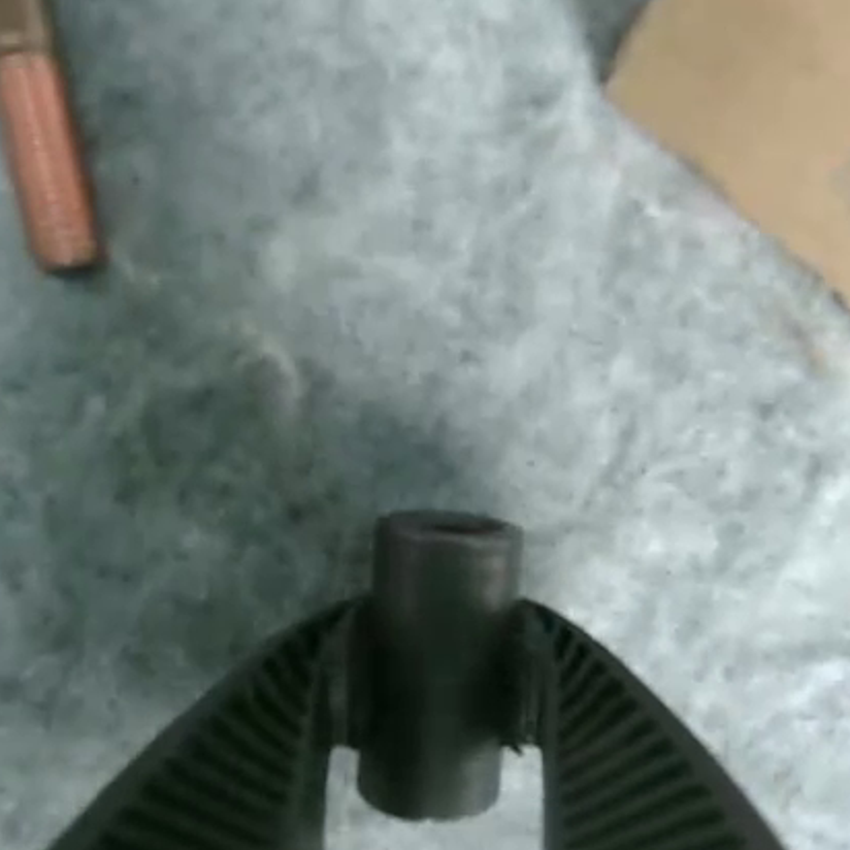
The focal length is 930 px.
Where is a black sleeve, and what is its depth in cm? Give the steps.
Location: (444, 566)
Endpoints: (438, 512), (438, 820)
Size in pixels = 820 - 512 = 308 px
Real size ~ 3.6 cm
Distance = focal length * real size / size in pixels = 930 * 3.6 / 308 = 10.9 cm
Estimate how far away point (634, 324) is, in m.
0.136
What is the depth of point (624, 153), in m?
0.139
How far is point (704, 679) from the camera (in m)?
0.132
